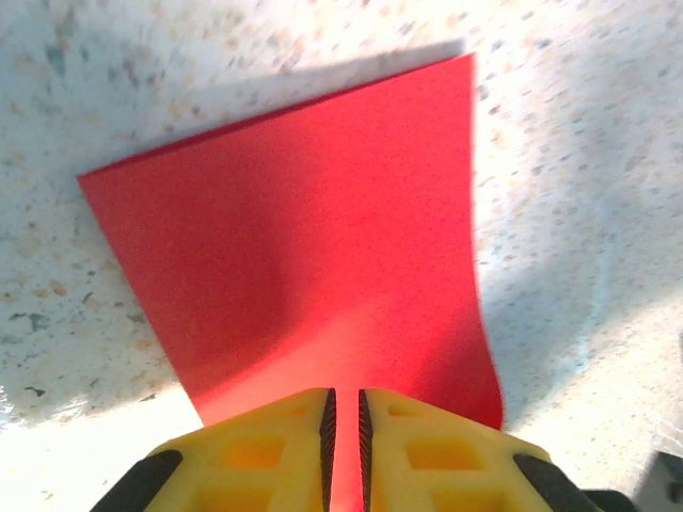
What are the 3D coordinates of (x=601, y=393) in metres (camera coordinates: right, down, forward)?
(0.150, 0.079, 0.237)

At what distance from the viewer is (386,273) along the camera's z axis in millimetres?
118

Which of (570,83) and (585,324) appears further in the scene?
(585,324)

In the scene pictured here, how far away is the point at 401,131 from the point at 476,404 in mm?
117

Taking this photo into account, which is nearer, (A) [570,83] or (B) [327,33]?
(B) [327,33]

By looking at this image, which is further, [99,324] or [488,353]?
[488,353]

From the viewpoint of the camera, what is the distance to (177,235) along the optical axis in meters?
0.084

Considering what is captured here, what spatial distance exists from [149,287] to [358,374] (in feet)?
0.219

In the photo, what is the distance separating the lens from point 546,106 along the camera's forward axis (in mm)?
133

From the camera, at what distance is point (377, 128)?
3.97 inches

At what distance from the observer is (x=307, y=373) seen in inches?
4.51

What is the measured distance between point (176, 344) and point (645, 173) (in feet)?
0.658

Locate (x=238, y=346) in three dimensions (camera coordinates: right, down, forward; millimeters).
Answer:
(-25, 22, 100)

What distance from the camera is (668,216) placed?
0.681 ft

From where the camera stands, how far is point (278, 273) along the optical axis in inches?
3.90

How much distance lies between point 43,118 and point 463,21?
3.82 inches

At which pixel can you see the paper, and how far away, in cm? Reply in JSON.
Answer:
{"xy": [299, 245], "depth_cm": 10.0}

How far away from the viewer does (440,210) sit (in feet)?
0.400
